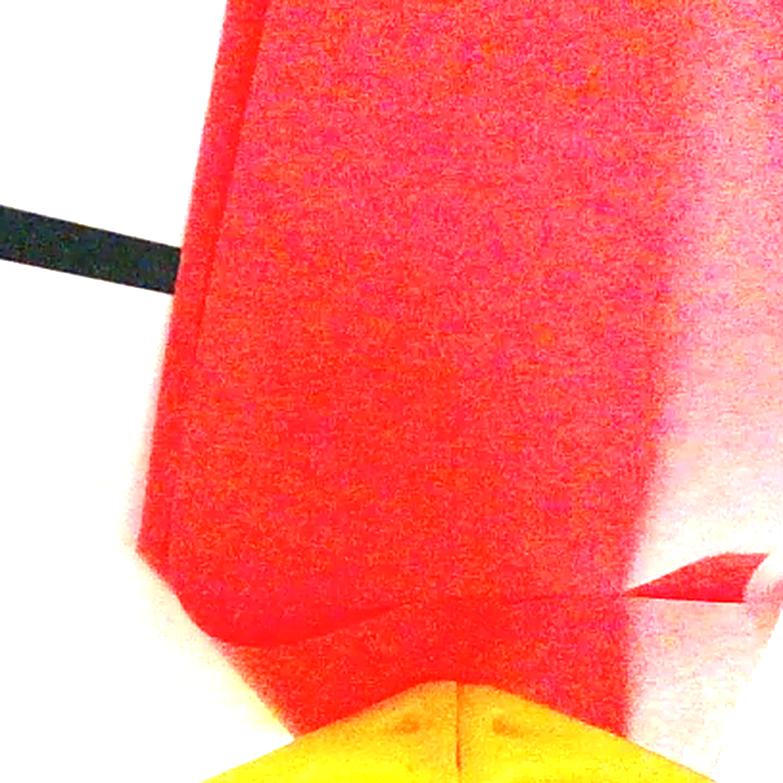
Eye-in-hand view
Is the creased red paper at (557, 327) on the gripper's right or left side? right
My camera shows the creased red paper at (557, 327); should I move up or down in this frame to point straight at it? up
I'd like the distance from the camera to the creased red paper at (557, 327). 0.084 m
